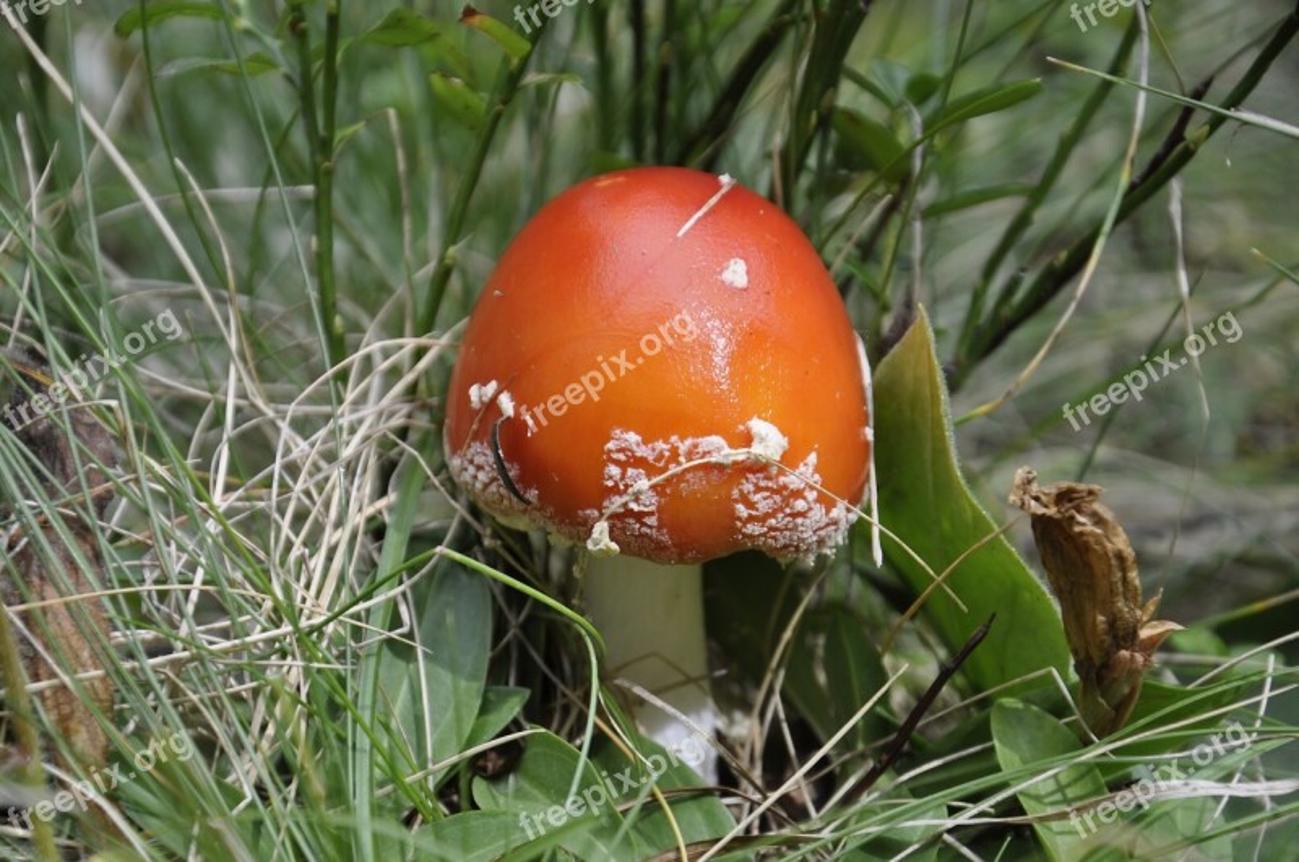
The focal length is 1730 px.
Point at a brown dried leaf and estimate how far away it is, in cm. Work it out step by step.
Pixel: (1095, 594)
Opposite edges: (1030, 468), (1130, 711)
Size in the image = sqrt((1130 - 1030)^2 + (711 - 468)^2) = 263 px
Actual size: about 4.1 cm
Depth = focal length * actual size / size in the image = 1730 * 4.1 / 263 = 27.0 cm
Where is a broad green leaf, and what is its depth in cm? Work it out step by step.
Pixel: (953, 526)
Opposite edges: (885, 357), (1015, 676)
Size in the image = sqrt((1015 - 885)^2 + (676 - 357)^2) = 344 px
Actual size: about 5.7 cm
Depth = focal length * actual size / size in the image = 1730 * 5.7 / 344 = 28.7 cm
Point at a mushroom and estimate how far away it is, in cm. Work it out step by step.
Pixel: (664, 406)
Opposite edges: (645, 168), (708, 776)
Size in the image = sqrt((708 - 645)^2 + (776 - 168)^2) = 611 px
Actual size: about 9.4 cm
Depth = focal length * actual size / size in the image = 1730 * 9.4 / 611 = 26.6 cm
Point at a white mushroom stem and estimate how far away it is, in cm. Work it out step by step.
Pixel: (658, 646)
Opposite edges: (619, 554), (710, 781)
Size in the image = sqrt((710 - 619)^2 + (781 - 554)^2) = 245 px
Actual size: about 4.4 cm
Depth = focal length * actual size / size in the image = 1730 * 4.4 / 245 = 31.1 cm
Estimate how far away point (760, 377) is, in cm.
26.2
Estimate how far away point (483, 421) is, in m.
0.27
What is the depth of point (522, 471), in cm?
26.7
